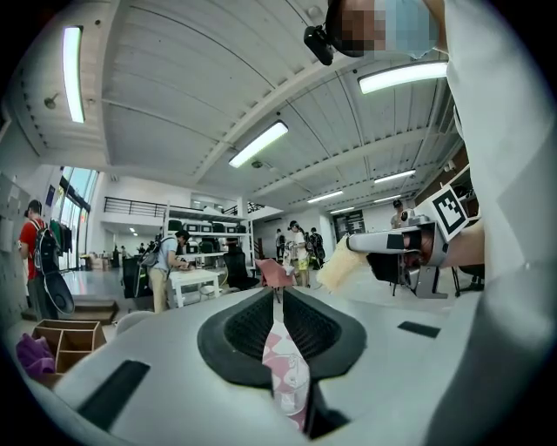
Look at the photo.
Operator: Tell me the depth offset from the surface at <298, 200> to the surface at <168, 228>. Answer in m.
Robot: That's about -3.47 m.
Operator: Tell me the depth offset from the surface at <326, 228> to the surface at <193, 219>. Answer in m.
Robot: That's about -2.77 m.
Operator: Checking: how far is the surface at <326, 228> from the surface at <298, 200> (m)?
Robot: The distance is about 1.72 m.
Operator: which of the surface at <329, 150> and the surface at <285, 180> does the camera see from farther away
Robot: My answer is the surface at <285, 180>.
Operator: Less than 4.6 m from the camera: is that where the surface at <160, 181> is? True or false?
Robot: True.
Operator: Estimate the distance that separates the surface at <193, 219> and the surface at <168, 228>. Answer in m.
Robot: 0.84 m
